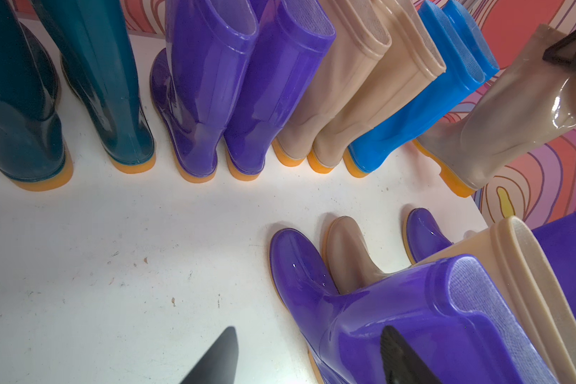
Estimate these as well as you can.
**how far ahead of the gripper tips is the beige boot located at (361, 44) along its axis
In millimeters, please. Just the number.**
240

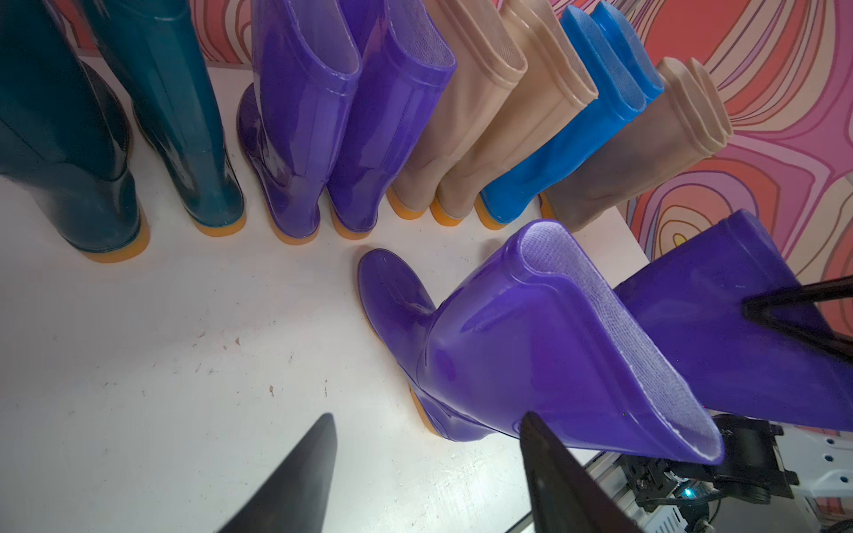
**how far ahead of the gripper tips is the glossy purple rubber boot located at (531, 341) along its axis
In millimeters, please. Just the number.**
89

